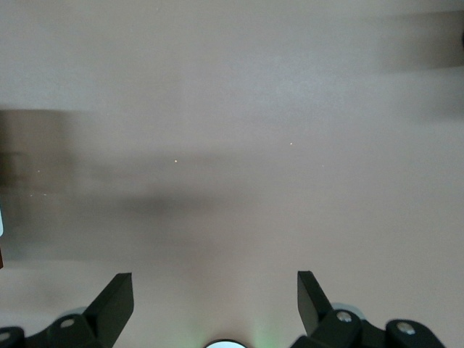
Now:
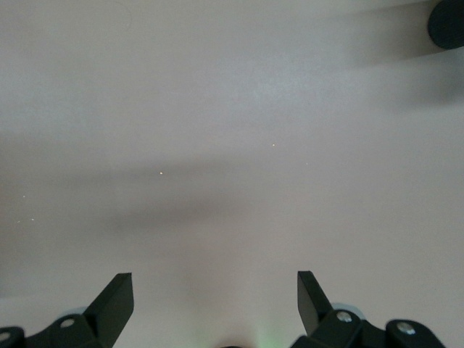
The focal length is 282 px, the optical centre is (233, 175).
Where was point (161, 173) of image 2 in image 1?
[175, 161]
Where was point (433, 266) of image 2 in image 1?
[440, 281]
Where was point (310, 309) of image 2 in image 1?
on the gripper
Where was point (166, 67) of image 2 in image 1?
[191, 55]
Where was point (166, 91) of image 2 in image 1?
[189, 79]
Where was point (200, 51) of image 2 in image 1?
[227, 41]
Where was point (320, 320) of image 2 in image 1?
on the gripper
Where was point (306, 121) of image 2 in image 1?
[327, 123]
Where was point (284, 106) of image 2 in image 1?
[306, 105]
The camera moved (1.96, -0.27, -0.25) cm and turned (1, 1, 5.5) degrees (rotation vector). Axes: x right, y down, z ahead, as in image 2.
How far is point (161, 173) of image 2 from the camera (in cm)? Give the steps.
Same point in image 1: (175, 161)
Lens distortion: small
With the camera's turn undone = (175, 161) rotated by (-1, -1, -5.5) degrees = (169, 172)
Shift in x = 169 - 161 = 8 px, too small to triangulate
Estimated depth ≈ 60.1 cm
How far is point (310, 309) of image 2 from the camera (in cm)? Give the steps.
Same point in image 1: it moves with the camera, so can't triangulate
Estimated depth ≈ 12.5 cm
